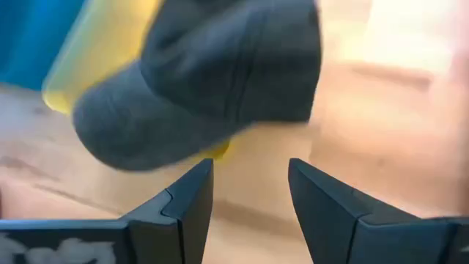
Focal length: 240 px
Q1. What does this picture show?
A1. A blurry close view of a dark grey cap on a light wooden surface, with two gripper fingers at the bottom.

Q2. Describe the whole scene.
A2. Two dark gripper fingers reach up from the bottom of the photo over a light, wood-like surface. Beyond them is a blurry dark grey cap, with something yellow and something blue behind it at the upper left. The right side is mostly bare and brightly lit.

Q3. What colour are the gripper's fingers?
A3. Black or very dark grey.

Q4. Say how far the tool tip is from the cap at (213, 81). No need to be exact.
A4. 5 centimeters.

